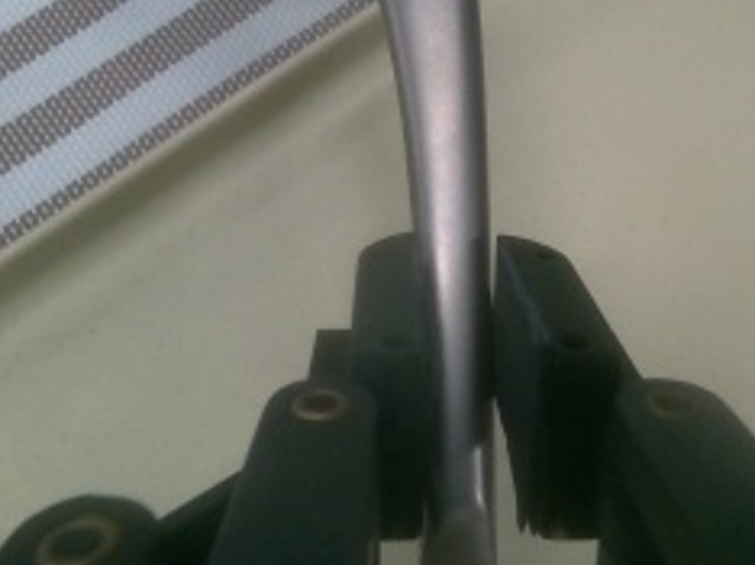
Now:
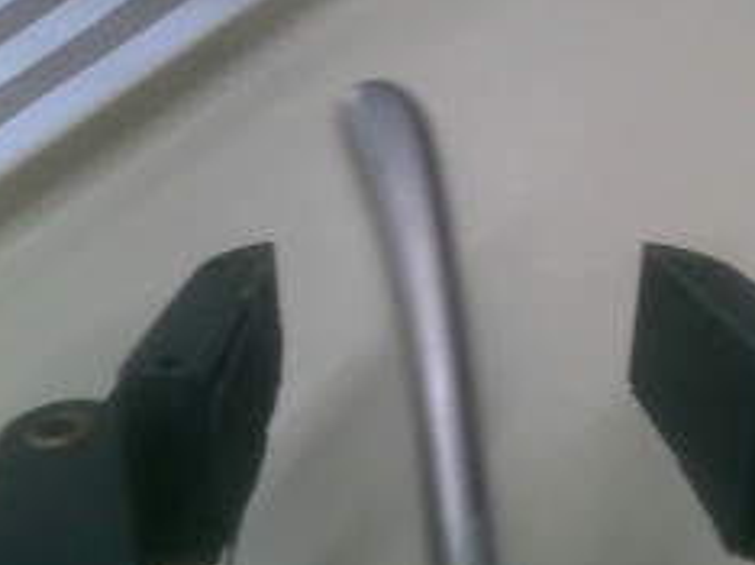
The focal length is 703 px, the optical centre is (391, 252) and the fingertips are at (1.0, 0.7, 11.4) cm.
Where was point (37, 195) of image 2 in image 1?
[152, 197]
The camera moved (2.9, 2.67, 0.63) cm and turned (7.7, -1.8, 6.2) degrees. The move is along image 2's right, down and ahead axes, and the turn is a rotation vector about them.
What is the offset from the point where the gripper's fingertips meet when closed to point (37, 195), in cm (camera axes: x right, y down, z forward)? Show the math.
Match in image 1: (152, 197)
Lens distortion: small
With the camera's turn undone = (152, 197) rotated by (-7.7, 1.8, -6.2) degrees = (177, 316)
Disparity in x = 177 - 37 = 140 px
Pixels from centre = 177 - 391 = -214 px
Depth = (focal length * move right - pixels from centre * move ahead) / disparity = (703 * 2.9 - (-214) * 0.63) / 140 = (2038.7 - (-134.82)) / 140 = 2173.52 / 140 = 15.5 cm
Right of the camera = (x - centre x) * depth / focal length = (37 - 391) * 15.5 / 703 = -7.8 cm
Down from the camera = (y - centre y) * depth / focal length = (195 - 252) * 15.5 / 703 = -1.3 cm
From the fingertips = (right, down, depth) - fingertips = (-7.8, -1.3, 15.5) - (1.0, 0.7, 11.4) = (-8.8, -2.0, 4.1) cm
Between the fingers? no
